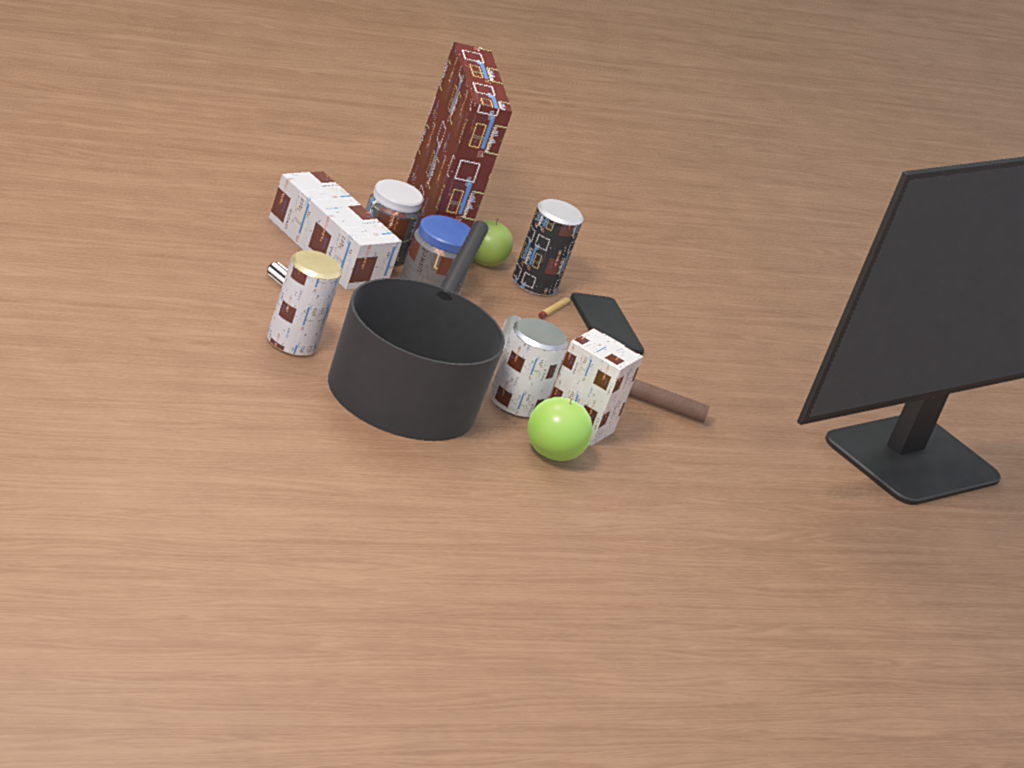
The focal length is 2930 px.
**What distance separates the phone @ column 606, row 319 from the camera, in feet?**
13.2 feet

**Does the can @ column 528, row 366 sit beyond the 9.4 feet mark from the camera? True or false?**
True

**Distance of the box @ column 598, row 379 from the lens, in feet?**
12.1 feet

